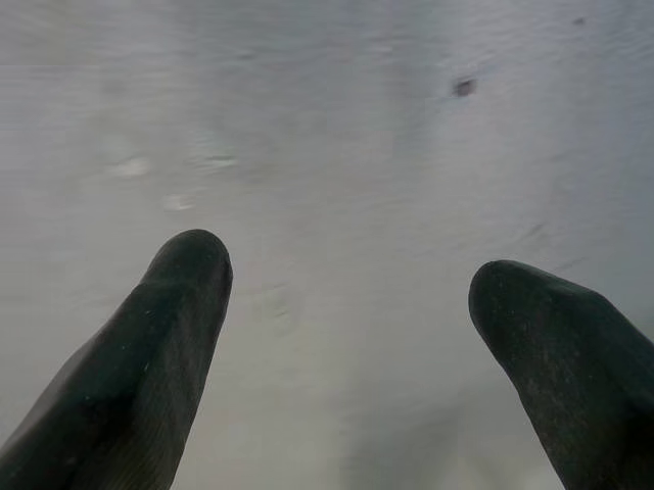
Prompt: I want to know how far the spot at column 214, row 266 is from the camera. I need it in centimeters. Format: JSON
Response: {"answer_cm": 9}

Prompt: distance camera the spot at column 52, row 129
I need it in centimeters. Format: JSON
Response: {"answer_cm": 16}

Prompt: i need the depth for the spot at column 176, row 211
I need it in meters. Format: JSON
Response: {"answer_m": 0.18}

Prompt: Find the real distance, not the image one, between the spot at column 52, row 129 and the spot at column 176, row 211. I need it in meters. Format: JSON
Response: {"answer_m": 0.06}

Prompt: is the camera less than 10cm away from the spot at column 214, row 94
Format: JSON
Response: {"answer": false}

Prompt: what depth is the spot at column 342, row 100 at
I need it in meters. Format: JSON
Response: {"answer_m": 0.16}

